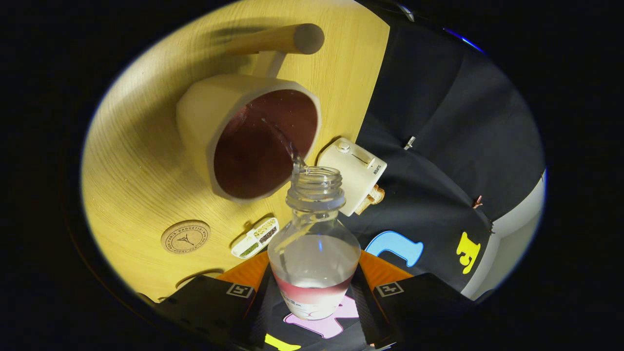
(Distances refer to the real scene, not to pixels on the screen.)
[request] need distance the point at (370, 132) to the point at (196, 221)
[reply] 1.102 metres or so.
[request] need distance the point at (229, 257) to the point at (372, 236)
[reply] 0.584 metres or so.
[request] need distance the point at (443, 173) to the point at (213, 198)
[reply] 1.248 metres or so.
[request] Which of these two is further from the camera: the point at (372, 236), the point at (229, 257)?
[reply] The point at (372, 236) sits farther back.
[request] Figure out the depth difference between the point at (443, 173) and the closer point at (196, 221)
[reply] 0.677 metres behind.
[request] camera to the point at (431, 128) distance pls
[reply] The depth is 0.759 metres.
